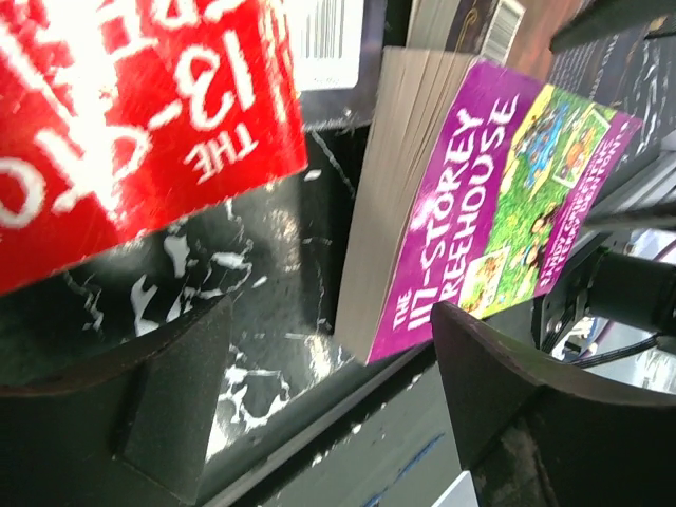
Estimate, in the real 3D scene, the distance from the point at <174, 252> to the point at <121, 339>. Report lengths in cm. 3.3 centimeters
Estimate, in the real 3D scene, the distance from the point at <412, 207> to the point at <486, 424>. Report lengths in cm. 8.0 centimeters
Estimate, in the real 3D scene, the distance from the point at <20, 134> to the point at <201, 239>. Report lengths in cm. 7.1 centimeters
Find the depth of the point at <174, 252>. Report lengths in cm. 14.2 centimeters
Tell me if the point at <20, 134> is beyond 14 centimeters from the camera. Write 1 for yes and 0 for no. 0
I'd like to know which is nearer the camera: the point at <412, 207> or the point at <486, 424>. the point at <486, 424>
How far into the scene is the point at <201, 239>, counting from the camera (cm)? 14.6 centimeters
Between the point at <152, 94> and the point at <121, 339>, which is nearer the lens? the point at <152, 94>
